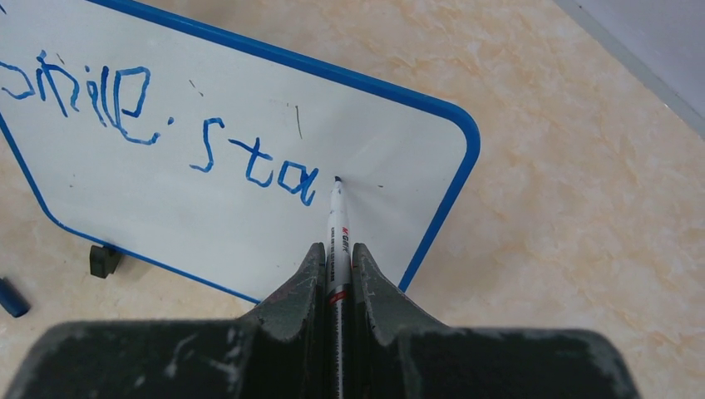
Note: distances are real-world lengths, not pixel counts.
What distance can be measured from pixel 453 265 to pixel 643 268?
0.180m

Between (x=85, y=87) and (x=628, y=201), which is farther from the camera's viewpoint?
(x=628, y=201)

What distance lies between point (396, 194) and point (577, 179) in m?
0.242

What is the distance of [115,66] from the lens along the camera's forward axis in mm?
202

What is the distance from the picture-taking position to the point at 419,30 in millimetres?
371

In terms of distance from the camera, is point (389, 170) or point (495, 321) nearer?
point (389, 170)

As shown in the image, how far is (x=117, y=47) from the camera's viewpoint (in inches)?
7.65

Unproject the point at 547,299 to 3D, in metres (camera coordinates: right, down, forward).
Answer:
(0.180, 0.090, 0.330)

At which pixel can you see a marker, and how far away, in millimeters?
(336, 224), 152 millimeters

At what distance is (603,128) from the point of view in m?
0.353

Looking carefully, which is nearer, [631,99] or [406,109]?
[406,109]

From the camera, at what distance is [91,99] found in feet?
0.725

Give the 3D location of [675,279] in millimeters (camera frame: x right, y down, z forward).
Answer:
(304, 73, 333)

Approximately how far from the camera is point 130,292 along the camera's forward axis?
32.7 cm

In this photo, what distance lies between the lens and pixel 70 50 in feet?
0.664

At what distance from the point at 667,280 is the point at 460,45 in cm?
30.0

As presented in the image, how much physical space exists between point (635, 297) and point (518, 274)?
0.111 meters

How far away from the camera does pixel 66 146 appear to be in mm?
251
